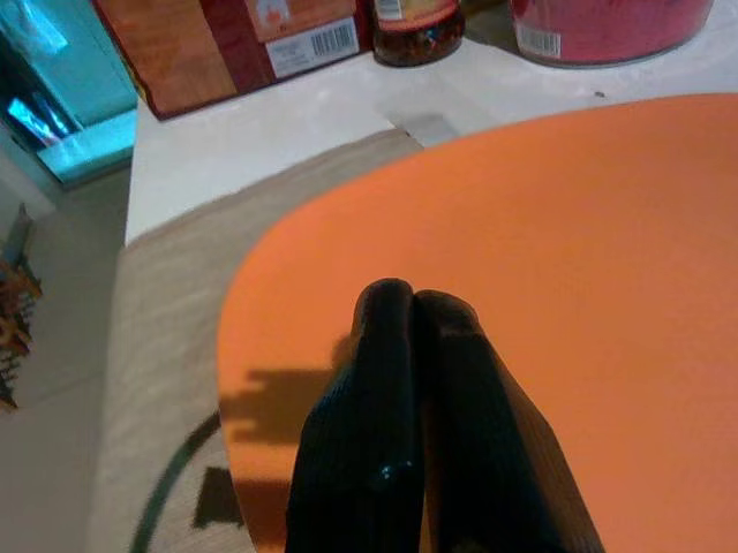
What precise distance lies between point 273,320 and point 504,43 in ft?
0.816

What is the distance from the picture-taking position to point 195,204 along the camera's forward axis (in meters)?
0.254

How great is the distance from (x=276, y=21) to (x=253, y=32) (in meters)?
0.017

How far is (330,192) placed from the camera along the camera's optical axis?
22.3 cm

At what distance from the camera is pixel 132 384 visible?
17.5cm

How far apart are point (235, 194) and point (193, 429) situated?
13.2cm

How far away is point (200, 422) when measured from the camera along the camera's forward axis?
6.17 inches

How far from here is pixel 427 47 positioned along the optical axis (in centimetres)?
30.1

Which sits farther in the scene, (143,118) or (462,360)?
(143,118)

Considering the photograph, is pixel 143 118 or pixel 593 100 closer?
pixel 593 100

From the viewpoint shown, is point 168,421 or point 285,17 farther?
point 285,17

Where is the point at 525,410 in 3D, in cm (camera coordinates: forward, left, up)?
(6.7, -2.2, -2.0)

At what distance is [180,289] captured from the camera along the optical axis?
0.205 metres

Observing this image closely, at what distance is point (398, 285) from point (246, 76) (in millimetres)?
291

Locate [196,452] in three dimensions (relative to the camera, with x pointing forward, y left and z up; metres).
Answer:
(0.150, 0.057, -0.057)

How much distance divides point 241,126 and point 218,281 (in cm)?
14.8

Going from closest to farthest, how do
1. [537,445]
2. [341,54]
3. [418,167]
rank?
[537,445] < [418,167] < [341,54]

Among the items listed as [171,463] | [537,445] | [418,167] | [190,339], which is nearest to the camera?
[537,445]

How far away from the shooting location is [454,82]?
28.5 cm

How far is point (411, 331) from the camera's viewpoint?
8.2cm

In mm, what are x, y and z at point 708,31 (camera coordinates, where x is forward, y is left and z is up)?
(257, -184, 134)

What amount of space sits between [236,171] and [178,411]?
0.503 ft

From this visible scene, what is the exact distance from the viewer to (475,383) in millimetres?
67
